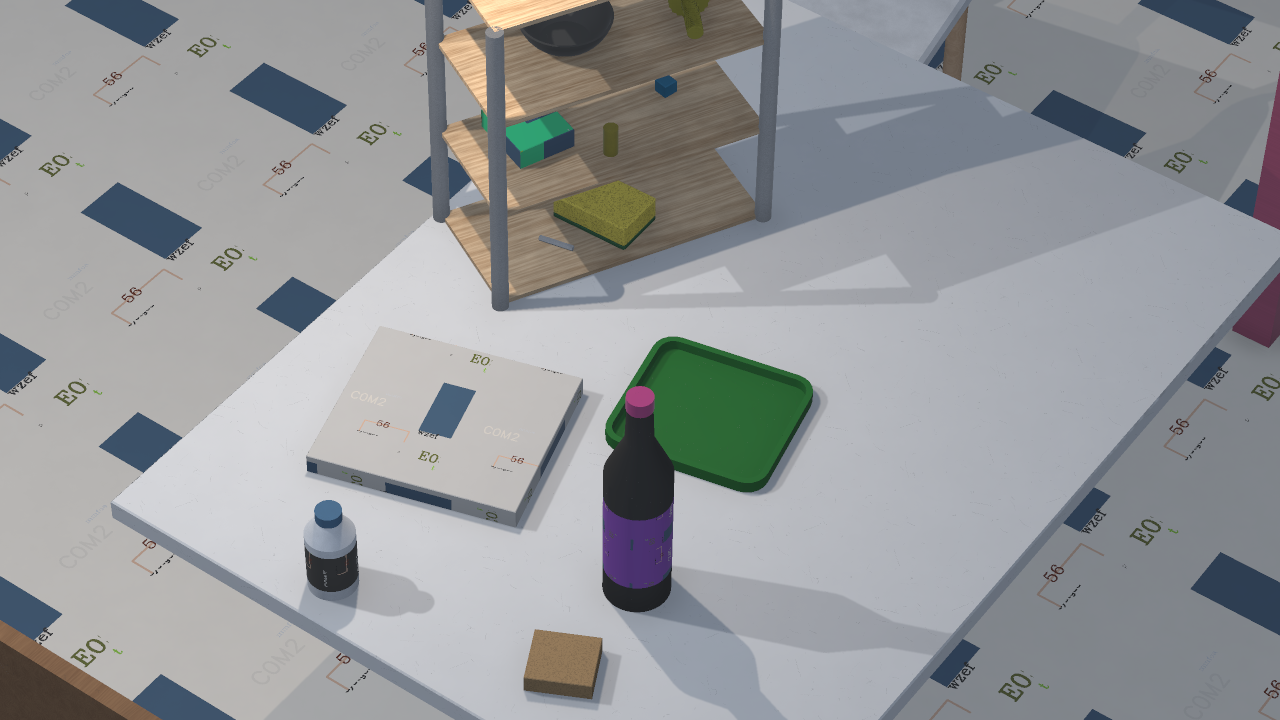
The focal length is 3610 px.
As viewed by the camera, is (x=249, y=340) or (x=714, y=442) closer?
(x=714, y=442)

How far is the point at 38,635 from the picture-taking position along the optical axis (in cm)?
482.2

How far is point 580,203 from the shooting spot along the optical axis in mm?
4335

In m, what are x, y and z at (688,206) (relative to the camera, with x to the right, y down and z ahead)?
(0.059, -0.186, 4.386)

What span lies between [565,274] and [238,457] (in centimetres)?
47.0

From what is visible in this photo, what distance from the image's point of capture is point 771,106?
13.922ft

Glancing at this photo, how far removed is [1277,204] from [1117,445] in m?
1.02

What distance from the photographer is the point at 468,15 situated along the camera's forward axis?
572.2 cm

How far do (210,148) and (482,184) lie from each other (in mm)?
1380

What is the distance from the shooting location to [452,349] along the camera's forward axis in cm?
418.3

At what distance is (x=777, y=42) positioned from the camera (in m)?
4.17

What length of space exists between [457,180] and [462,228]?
43.61 inches

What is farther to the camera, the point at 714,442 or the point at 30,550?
the point at 30,550

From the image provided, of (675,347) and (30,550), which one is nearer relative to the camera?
(675,347)

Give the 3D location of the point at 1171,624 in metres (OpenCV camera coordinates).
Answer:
(0.715, 0.356, 4.859)

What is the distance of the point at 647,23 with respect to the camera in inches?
165.20

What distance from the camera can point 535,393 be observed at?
4135mm

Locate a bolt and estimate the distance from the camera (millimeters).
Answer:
(690, 15), 4158 millimeters

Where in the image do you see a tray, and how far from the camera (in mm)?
(718, 412), 4150 mm
